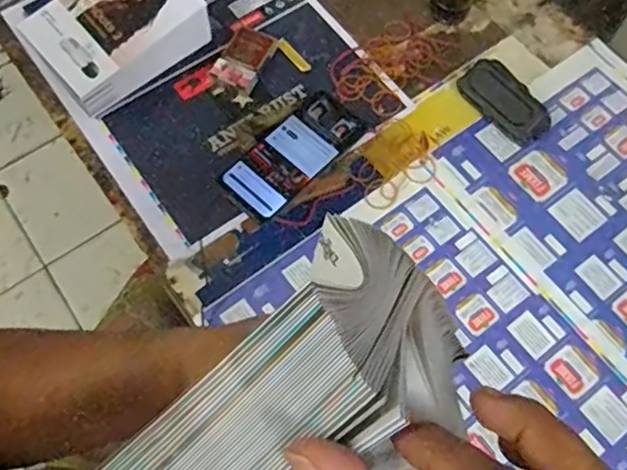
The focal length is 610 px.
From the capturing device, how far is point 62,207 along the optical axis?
148.8cm

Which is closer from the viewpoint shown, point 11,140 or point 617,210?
point 617,210

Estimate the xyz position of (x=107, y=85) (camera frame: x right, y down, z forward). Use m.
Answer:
(-0.228, -0.166, 0.671)

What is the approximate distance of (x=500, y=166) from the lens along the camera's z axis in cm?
69.4

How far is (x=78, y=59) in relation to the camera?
653 millimetres

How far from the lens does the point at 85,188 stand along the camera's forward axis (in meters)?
1.501

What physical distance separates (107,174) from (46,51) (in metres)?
0.143

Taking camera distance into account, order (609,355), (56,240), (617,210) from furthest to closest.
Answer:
(56,240) > (617,210) > (609,355)

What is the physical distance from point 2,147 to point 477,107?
1.297 m

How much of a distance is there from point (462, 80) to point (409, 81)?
63 millimetres

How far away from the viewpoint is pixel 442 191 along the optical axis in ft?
2.236

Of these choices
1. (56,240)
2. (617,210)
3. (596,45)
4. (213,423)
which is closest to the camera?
(213,423)

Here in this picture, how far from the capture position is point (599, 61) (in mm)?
752

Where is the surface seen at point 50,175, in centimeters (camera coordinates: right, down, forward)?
(-66.3, -15.1, 153.0)

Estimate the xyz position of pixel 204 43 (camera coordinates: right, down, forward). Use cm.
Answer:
(-13.5, -23.7, 74.9)

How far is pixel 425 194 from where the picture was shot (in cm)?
67.8

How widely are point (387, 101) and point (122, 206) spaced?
331mm

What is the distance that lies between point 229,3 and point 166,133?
203mm

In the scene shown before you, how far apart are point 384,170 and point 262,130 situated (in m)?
0.146

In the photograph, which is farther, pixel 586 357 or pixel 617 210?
pixel 617 210

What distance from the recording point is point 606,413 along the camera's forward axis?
0.589 meters

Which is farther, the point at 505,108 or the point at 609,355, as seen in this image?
the point at 505,108

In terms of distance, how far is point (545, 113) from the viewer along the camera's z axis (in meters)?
0.693
